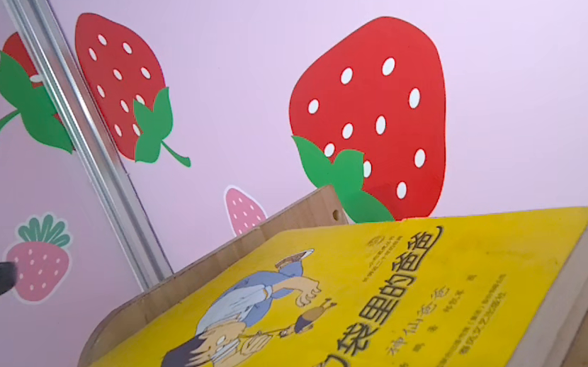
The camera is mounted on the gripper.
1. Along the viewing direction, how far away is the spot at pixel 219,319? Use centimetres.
About 24.1 cm.
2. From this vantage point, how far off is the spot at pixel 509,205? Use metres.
About 0.345 m.
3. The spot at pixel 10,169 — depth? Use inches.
About 25.8 in.
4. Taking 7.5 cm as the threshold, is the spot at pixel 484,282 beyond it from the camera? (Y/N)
Y.
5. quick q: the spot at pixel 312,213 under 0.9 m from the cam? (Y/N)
Y.
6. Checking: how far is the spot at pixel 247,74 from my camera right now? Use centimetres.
About 49.5 cm.
